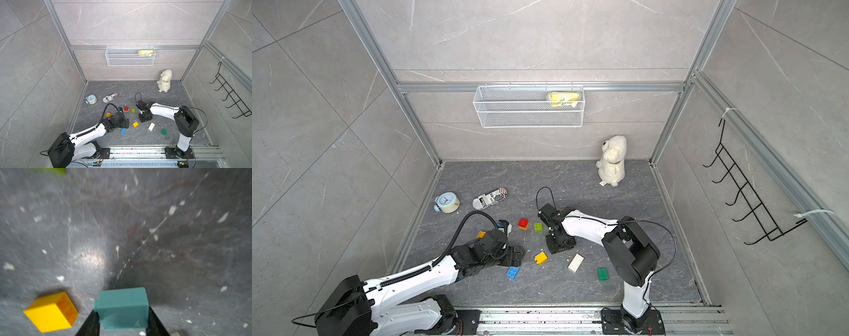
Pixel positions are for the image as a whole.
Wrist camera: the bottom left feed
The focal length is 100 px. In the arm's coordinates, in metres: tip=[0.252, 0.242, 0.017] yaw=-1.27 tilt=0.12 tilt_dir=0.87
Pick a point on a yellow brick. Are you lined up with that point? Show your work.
Yellow brick: at (51, 311)
Going straight down, the gripper lands at: (125, 310)
Error right in the picture ≈ -0.071 m
Error up in the picture ≈ 0.000 m
Picture right, in the arm's axes = (cos(yaw), sin(yaw)) = (cos(-1.27), sin(-1.27)) = (0.296, -0.955)
Picture up, in the arm's axes = (-sin(yaw), cos(yaw)) = (0.955, 0.296)
Move = error right × picture right + error up × picture up = -0.071 × (0.296, -0.955) + 0.000 × (0.955, 0.296) = (-0.021, 0.068) m
New position = tip + move = (0.252, 0.242) + (-0.021, 0.068) = (0.231, 0.310) m
Length of the move = √((-0.021)² + 0.068²) = 0.071 m
Lined up (within 0.02 m)? 0.071 ≥ 0.02, so no
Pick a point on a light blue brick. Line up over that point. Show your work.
Light blue brick: at (122, 303)
Going straight down, the gripper lands at: (125, 310)
Error right in the picture ≈ -0.001 m
Error up in the picture ≈ 0.021 m
Picture right, in the arm's axes = (cos(yaw), sin(yaw)) = (cos(-1.27), sin(-1.27)) = (0.296, -0.955)
Picture up, in the arm's axes = (-sin(yaw), cos(yaw)) = (0.955, 0.296)
Move = error right × picture right + error up × picture up = -0.001 × (0.296, -0.955) + 0.021 × (0.955, 0.296) = (0.020, 0.007) m
New position = tip + move = (0.252, 0.242) + (0.020, 0.007) = (0.272, 0.249) m
Length of the move = √(0.020² + 0.007²) = 0.021 m
Lined up before moving (within 0.02 m)? 0.021 ≥ 0.02, so no
